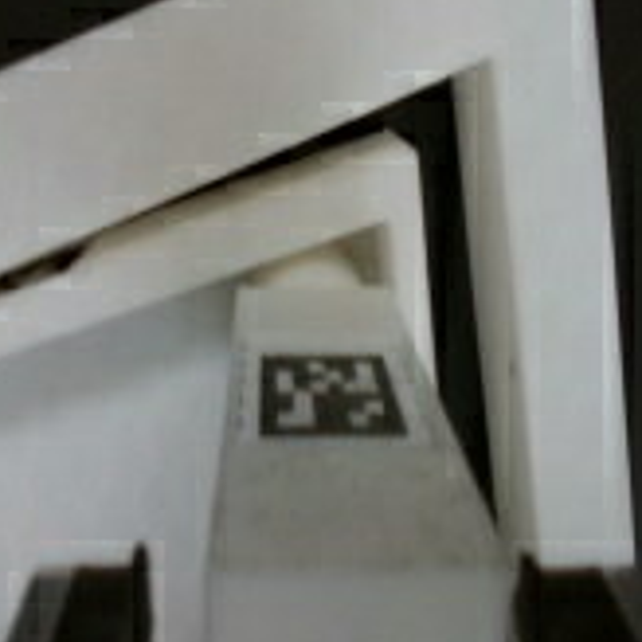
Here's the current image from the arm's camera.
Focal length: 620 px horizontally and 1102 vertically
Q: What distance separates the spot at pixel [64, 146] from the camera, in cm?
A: 11.6 centimeters
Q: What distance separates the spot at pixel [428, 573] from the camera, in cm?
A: 6.3 centimeters
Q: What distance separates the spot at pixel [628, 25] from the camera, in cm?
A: 14.8 centimeters
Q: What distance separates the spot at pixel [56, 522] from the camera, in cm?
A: 15.3 centimeters
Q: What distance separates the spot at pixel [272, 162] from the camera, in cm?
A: 13.6 centimeters
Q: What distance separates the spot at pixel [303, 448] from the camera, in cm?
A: 7.9 centimeters
